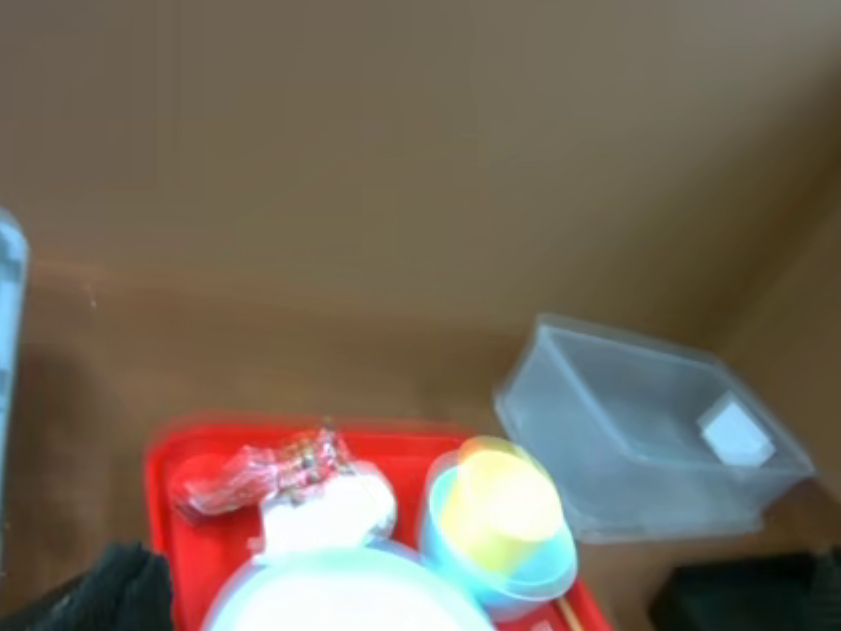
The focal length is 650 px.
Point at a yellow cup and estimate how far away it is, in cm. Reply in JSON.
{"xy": [500, 518], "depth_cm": 40.2}
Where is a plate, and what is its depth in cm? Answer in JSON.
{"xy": [340, 628], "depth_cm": 37.8}
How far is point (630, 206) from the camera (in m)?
0.778
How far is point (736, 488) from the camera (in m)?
0.642
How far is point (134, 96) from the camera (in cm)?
48.2
